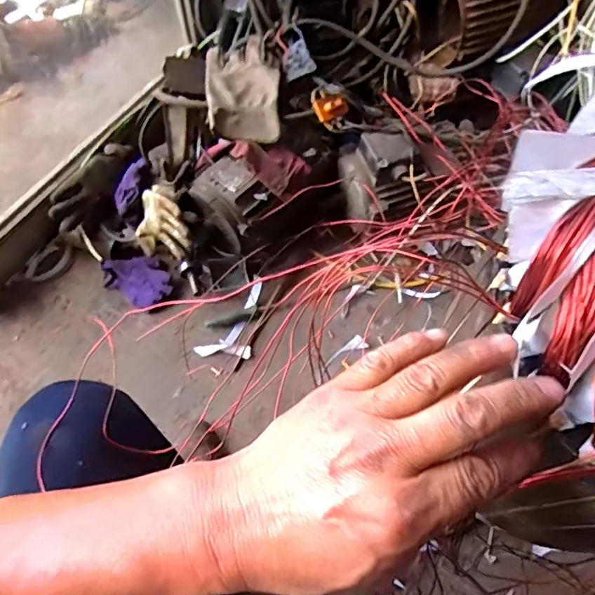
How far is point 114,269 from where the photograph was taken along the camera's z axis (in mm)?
927

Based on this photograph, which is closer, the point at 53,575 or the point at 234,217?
the point at 53,575

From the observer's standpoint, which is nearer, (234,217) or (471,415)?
(471,415)

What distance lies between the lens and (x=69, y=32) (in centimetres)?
117.0

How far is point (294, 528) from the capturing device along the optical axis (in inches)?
8.36

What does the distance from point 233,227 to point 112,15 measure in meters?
0.77

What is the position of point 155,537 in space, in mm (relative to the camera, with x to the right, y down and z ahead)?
(-65, 110, 223)

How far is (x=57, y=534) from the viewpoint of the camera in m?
0.23

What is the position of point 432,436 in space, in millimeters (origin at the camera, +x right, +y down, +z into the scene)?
(58, 60, 209)

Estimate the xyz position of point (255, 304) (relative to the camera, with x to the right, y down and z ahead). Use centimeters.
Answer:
(-7.9, 1.2, 90.9)

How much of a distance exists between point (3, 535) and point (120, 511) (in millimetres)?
59

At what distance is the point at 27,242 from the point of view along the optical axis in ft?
2.99

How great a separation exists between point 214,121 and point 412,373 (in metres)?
0.69

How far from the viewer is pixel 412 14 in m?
0.95

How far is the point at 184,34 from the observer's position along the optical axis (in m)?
1.01

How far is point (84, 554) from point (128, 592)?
0.03 metres

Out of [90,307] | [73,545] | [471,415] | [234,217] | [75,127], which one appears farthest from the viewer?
[75,127]

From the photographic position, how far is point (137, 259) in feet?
3.07

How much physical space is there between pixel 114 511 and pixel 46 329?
76.9 centimetres

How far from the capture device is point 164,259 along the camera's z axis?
3.169 ft

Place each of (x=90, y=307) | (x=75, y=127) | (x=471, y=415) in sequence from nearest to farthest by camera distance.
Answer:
(x=471, y=415)
(x=90, y=307)
(x=75, y=127)

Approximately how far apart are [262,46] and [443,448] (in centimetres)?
86.0

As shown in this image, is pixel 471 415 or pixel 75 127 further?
pixel 75 127
